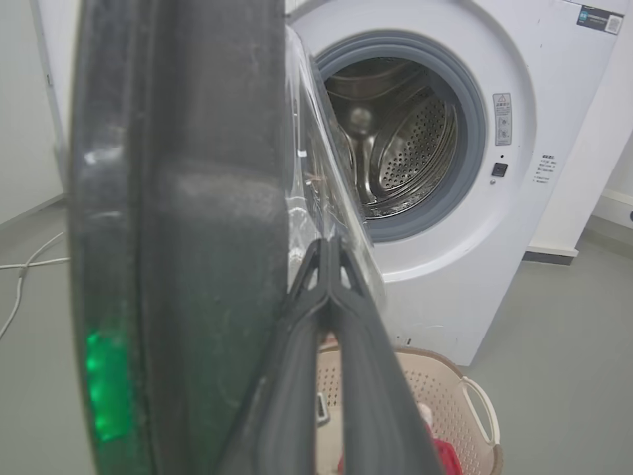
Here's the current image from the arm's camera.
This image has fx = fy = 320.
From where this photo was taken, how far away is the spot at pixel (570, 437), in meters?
Approximately 0.629 meters
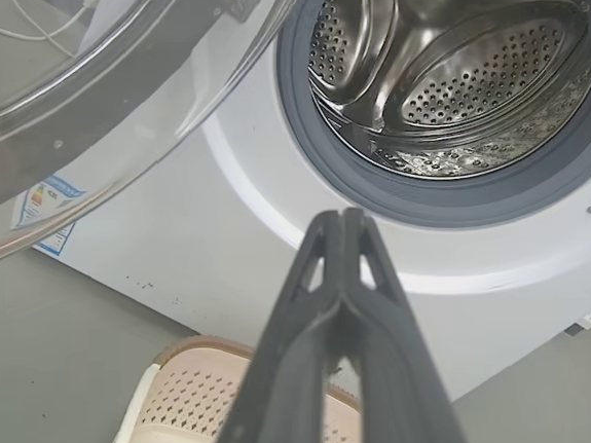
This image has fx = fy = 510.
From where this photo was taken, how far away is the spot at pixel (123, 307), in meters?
Approximately 0.690 meters
